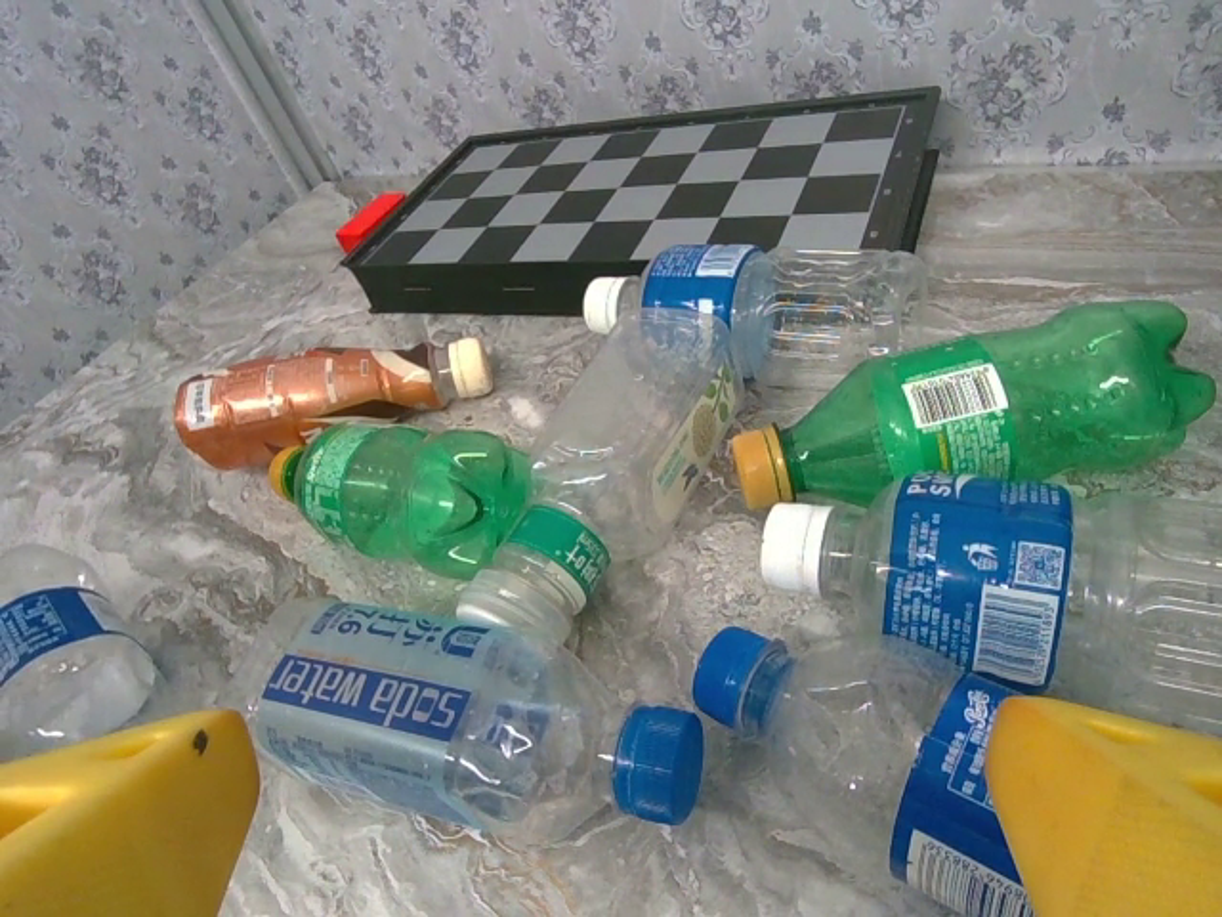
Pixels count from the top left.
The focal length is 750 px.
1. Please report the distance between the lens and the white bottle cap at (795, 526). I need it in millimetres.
246 mm
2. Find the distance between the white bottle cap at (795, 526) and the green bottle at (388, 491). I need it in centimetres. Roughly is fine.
16 cm
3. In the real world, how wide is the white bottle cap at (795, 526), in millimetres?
19 mm
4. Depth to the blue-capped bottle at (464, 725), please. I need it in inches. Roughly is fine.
9 in
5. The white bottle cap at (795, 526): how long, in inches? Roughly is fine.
1 in
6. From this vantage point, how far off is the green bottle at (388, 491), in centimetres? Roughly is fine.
30 cm
